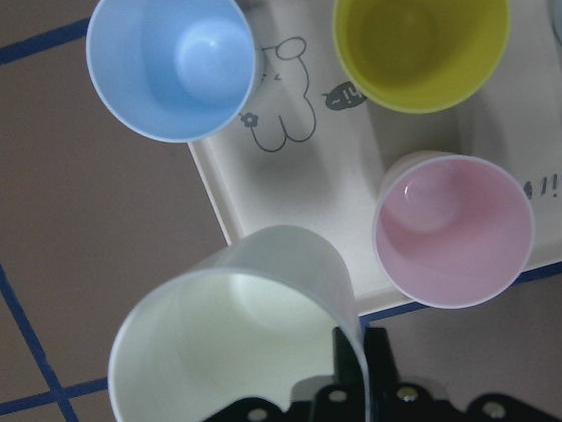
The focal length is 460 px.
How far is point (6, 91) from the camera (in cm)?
29.6
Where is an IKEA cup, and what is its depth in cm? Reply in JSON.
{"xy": [422, 12], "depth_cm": 27.3}
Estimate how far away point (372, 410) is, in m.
0.125
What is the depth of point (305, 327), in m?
0.219
